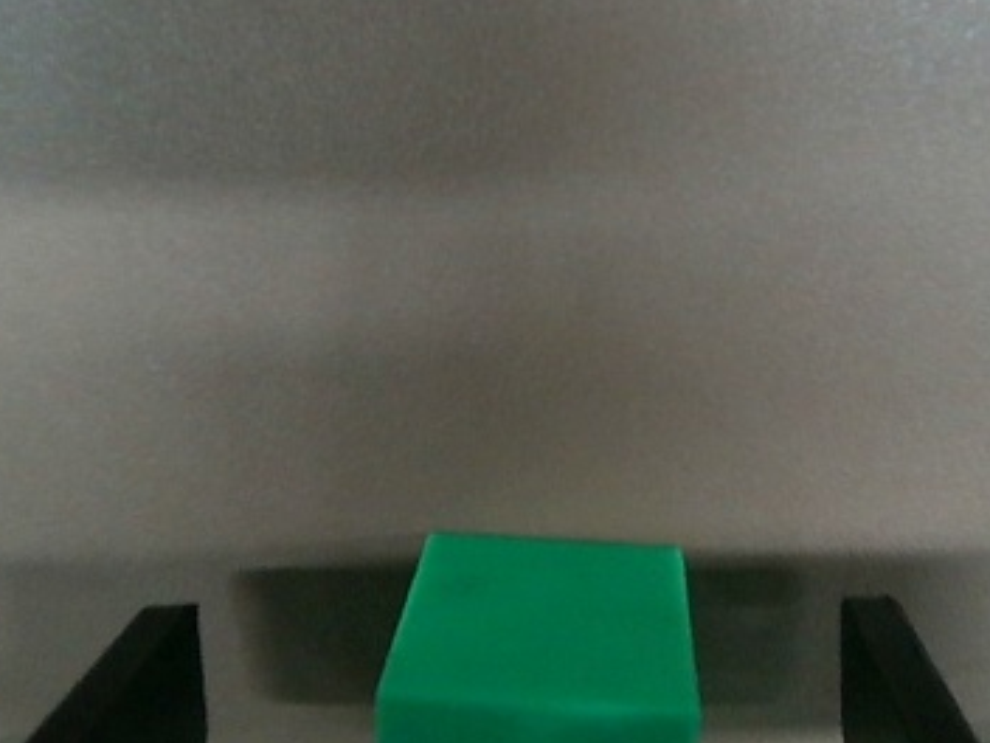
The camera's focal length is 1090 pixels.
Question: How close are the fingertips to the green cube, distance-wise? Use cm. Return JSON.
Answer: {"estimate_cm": 4.5}

